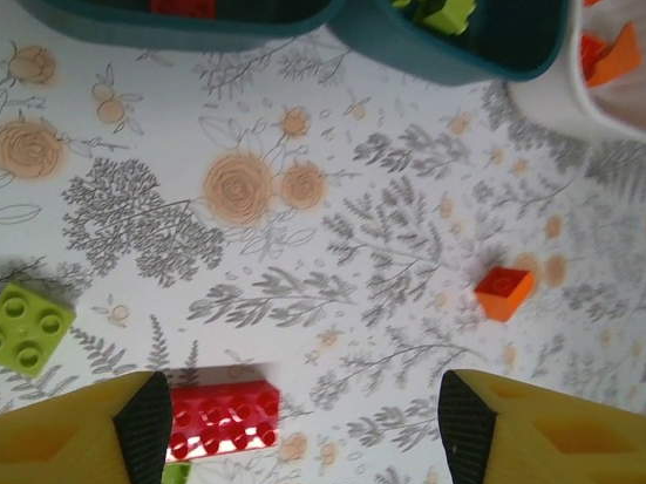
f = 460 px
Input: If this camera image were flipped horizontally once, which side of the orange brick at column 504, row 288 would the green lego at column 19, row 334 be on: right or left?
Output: right
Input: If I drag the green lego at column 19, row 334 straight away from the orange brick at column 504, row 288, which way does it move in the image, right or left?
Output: left
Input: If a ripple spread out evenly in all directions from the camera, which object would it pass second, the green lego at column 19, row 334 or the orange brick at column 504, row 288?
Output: the orange brick
